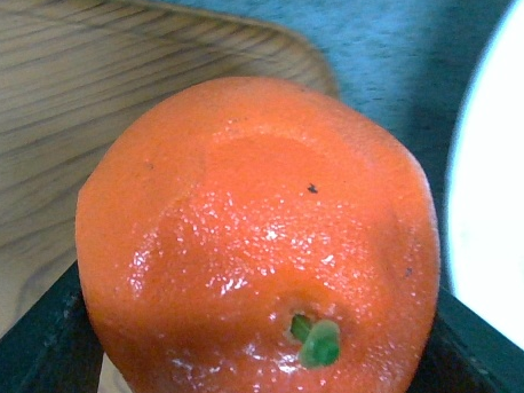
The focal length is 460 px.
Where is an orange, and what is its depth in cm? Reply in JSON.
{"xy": [253, 214], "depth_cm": 6.8}
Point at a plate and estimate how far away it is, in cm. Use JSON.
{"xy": [505, 186], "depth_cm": 15.6}
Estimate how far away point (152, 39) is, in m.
0.149
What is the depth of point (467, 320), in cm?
7.4
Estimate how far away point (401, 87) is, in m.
0.178
